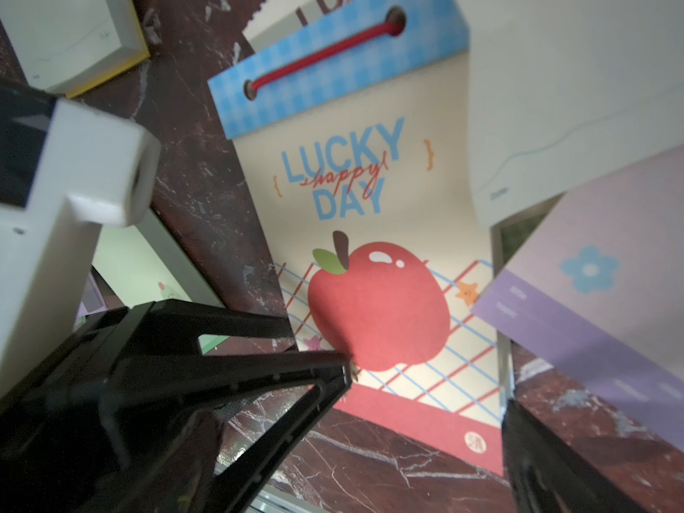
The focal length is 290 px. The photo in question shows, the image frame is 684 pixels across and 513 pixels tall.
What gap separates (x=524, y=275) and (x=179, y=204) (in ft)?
0.60

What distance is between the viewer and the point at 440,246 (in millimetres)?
93

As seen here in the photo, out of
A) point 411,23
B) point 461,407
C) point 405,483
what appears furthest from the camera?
point 405,483

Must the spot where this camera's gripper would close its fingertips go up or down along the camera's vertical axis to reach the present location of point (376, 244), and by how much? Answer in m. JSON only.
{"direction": "up", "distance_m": 0.053}

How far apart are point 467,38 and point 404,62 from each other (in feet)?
0.05

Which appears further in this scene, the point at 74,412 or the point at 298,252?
the point at 298,252

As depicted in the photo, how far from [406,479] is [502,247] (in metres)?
0.17

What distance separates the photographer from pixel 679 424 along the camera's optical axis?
8.3 centimetres

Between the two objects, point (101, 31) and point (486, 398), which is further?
point (101, 31)

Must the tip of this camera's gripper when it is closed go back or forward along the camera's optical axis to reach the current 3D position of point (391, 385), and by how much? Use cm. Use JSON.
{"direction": "forward", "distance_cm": 3.8}

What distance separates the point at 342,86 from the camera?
8.6 centimetres

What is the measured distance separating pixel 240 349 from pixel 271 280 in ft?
0.24

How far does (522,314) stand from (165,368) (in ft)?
0.38

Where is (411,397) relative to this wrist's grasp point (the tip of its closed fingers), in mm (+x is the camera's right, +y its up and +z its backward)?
(26, -11, -35)

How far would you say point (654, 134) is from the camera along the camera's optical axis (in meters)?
0.06

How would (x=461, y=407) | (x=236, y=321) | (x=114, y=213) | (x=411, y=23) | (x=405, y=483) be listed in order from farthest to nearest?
1. (x=405, y=483)
2. (x=236, y=321)
3. (x=461, y=407)
4. (x=114, y=213)
5. (x=411, y=23)

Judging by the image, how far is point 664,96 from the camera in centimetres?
5.7

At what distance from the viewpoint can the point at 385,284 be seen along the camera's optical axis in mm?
111

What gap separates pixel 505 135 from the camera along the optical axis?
0.07 metres

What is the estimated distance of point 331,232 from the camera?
0.11 m

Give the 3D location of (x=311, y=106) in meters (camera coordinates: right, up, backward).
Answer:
(-0.009, 0.045, -0.093)

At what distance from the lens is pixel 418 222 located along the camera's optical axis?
9.4 centimetres

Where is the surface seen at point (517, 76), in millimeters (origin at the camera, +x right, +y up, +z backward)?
(43, 41, -67)

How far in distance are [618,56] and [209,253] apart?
19.3 centimetres

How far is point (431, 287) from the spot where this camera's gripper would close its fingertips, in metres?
0.05

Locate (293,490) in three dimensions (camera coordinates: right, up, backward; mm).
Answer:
(-44, -203, -274)

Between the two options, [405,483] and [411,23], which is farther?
[405,483]
